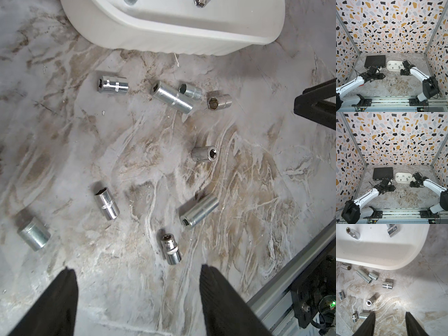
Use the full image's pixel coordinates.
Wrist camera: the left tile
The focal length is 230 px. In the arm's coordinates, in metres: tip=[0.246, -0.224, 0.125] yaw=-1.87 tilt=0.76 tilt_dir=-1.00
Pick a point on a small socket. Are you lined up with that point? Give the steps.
Small socket: at (171, 248)
Where the gripper would land, going straight down: (70, 225)
Gap right in the image: about 0.098 m
Gap up in the image: about -0.030 m
Image right, in the arm's axes = (cos(yaw), sin(yaw)) = (cos(-1.87), sin(-1.87)) = (-0.295, -0.956)
Image up, in the arm's axes = (-sin(yaw), cos(yaw)) = (0.956, -0.295)
Move = gap right * image right + gap up * image up = 0.098 * (-0.295, -0.956) + (-0.030) * (0.956, -0.295) = (-0.058, -0.085) m
Target = tip + move = (0.246, -0.224) + (-0.058, -0.085) = (0.188, -0.309) m
Length of the move = sqrt((-0.058)^2 + (-0.085)^2) = 0.103 m
Lined up (within 0.02 m)? 0.103 >= 0.02, so no
